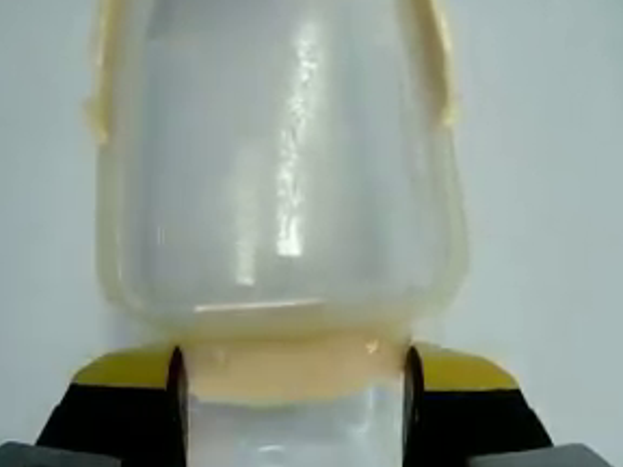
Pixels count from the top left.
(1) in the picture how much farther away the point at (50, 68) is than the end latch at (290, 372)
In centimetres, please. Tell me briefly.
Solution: Close to 8.4 centimeters.
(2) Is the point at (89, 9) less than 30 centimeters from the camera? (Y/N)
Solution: Y
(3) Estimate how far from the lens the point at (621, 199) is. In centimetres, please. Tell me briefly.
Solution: Somewhere near 25.7 centimeters.
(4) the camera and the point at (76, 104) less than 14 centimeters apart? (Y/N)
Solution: N
